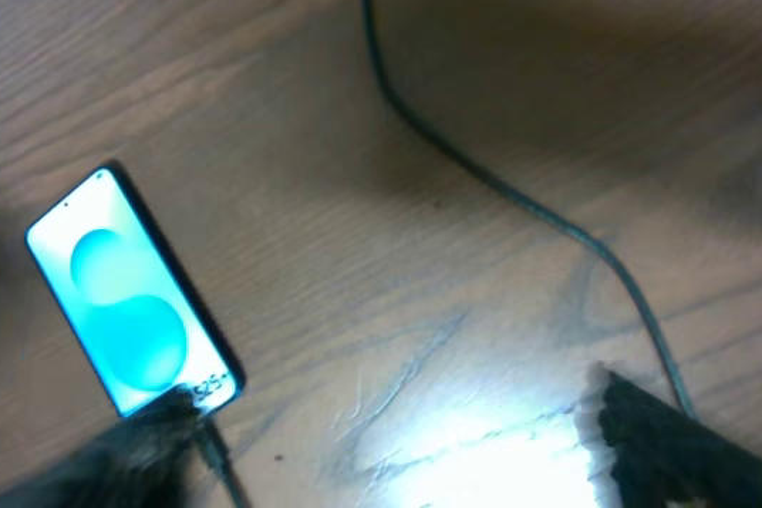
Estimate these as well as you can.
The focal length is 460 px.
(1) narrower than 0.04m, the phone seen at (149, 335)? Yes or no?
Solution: no
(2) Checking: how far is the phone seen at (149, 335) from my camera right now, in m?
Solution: 0.258m
